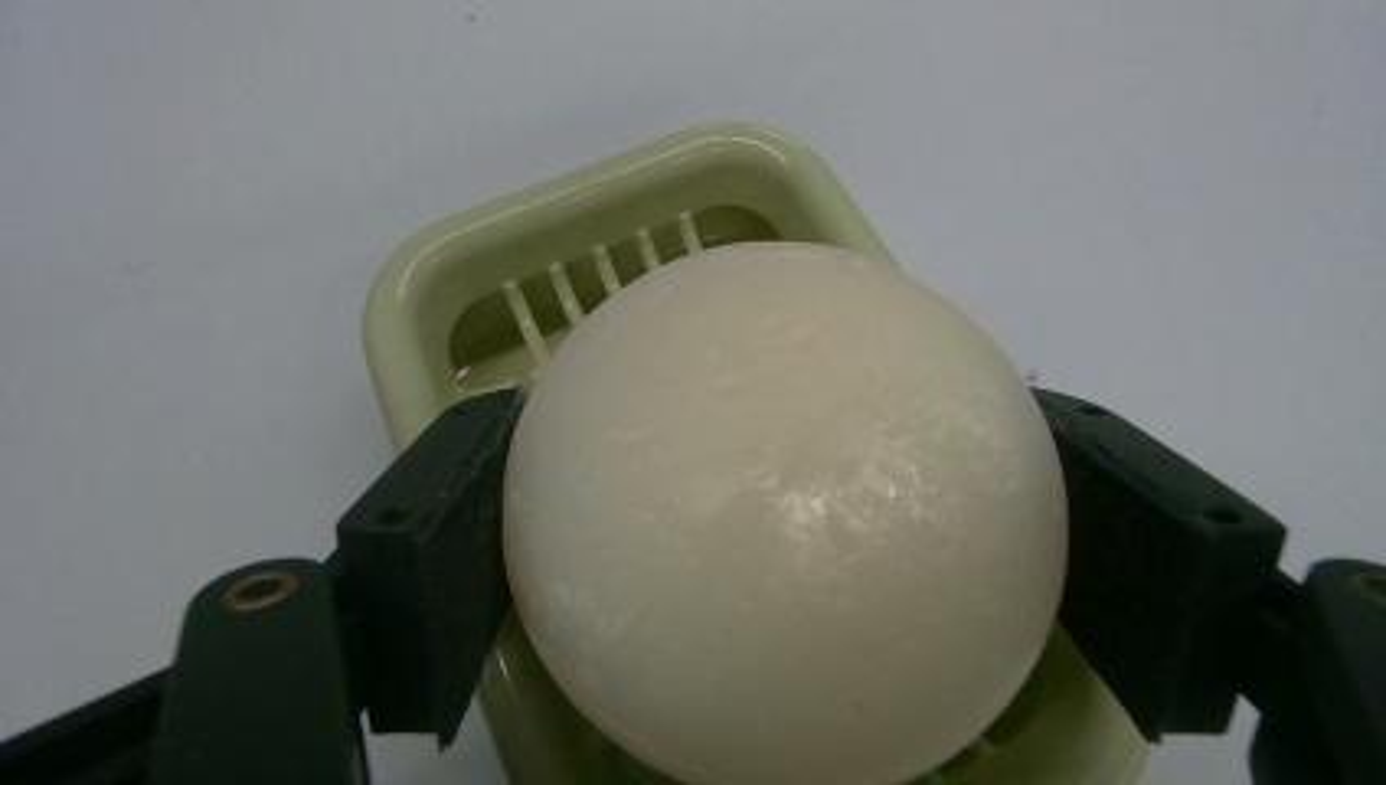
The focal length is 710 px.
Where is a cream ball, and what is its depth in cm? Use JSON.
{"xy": [786, 515], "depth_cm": 6.9}
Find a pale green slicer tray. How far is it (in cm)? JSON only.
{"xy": [498, 276], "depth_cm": 12.7}
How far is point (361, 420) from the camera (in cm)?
14.3
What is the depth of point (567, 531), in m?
0.073
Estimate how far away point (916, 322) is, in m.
0.078
